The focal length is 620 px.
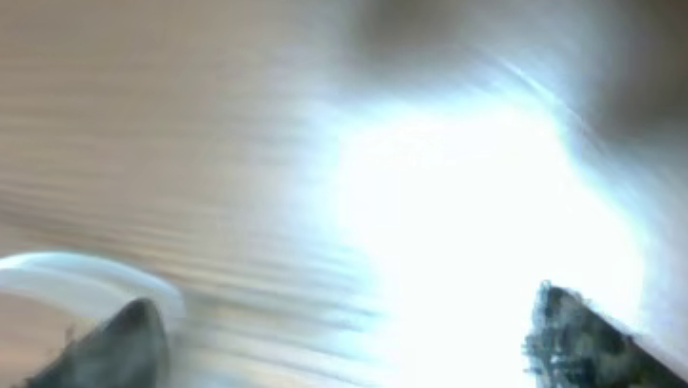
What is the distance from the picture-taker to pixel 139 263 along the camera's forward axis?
0.18 metres

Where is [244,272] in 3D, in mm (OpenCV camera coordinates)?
(-26, 20, 163)

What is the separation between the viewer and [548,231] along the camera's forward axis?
126mm

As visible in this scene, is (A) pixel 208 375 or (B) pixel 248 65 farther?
(A) pixel 208 375

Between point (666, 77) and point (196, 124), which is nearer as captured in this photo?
point (666, 77)

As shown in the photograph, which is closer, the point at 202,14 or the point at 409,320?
the point at 202,14

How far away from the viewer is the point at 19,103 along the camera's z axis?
0.16 meters

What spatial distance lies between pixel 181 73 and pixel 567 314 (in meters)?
0.10

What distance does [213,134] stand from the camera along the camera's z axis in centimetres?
14.4

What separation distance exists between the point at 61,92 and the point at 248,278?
0.07 m

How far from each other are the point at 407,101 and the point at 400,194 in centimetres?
2.2

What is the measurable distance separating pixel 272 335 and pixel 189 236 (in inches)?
1.39

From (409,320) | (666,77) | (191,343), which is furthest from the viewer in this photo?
(191,343)

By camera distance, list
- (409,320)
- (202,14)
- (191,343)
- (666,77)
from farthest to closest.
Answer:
(191,343)
(409,320)
(202,14)
(666,77)

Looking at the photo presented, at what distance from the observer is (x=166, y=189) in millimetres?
159

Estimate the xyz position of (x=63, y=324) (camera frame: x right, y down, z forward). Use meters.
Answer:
(-0.094, 0.043, 0.208)

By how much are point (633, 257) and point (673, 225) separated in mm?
10

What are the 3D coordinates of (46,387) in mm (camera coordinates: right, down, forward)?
(-33, 22, 70)

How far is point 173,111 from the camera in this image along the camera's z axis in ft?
0.48

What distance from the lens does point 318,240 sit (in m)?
0.15

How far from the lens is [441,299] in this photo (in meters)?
0.14

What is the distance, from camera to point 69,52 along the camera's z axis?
0.486 ft

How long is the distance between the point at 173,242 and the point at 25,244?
0.06m
